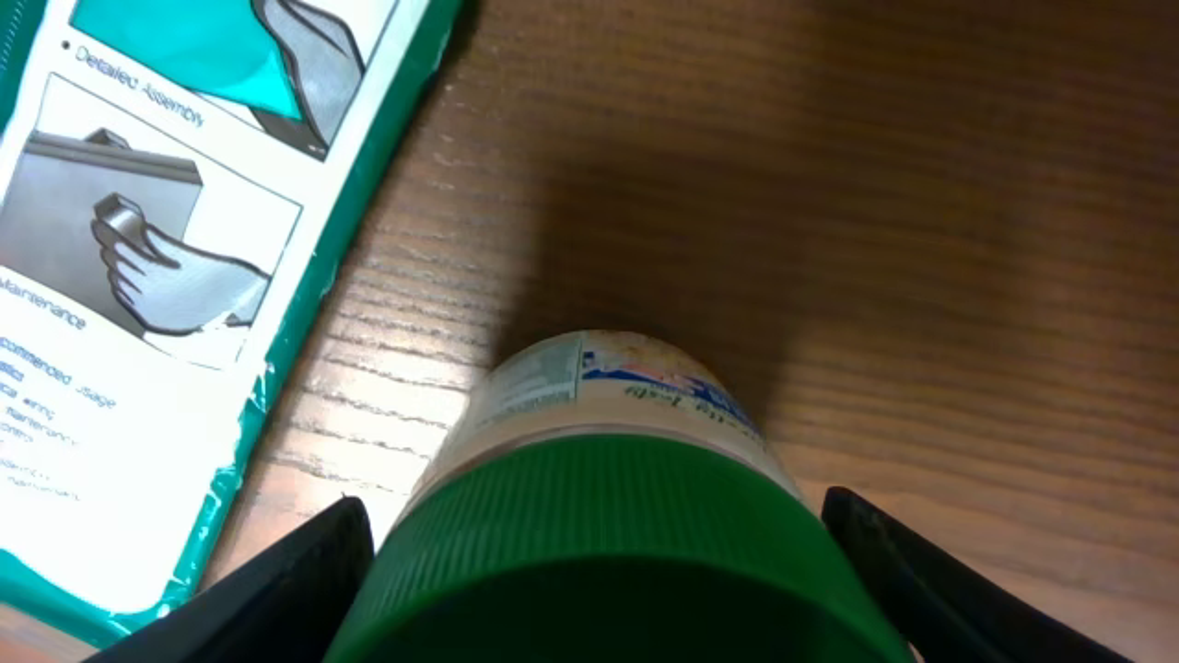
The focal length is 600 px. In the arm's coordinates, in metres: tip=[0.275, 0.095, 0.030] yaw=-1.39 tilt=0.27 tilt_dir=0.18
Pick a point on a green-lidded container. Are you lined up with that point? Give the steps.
Green-lidded container: pixel (608, 536)
Going straight down, the gripper lands at: (584, 451)
Offset right in the image ~ 0.003 m
Offset up in the image ~ 0.020 m, ignoring height (the point only appears below the landing spot because of the viewpoint)
Image right, in the arm's axes = (cos(yaw), sin(yaw)) = (cos(-1.39), sin(-1.39)) = (0.180, -0.984)
Image up, in the arm's axes = (-sin(yaw), cos(yaw)) = (0.984, 0.180)
Move = offset right * image right + offset up * image up = 0.003 * (0.180, -0.984) + 0.020 * (0.984, 0.180) = (0.020, 0.001) m
Goal = tip + move = (0.275, 0.095) + (0.020, 0.001) = (0.295, 0.096) m
Length of the move = sqrt(0.020**2 + 0.001**2) = 0.02002 m
Lined up (within 0.02 m)? 0.02002 >= 0.02, so no
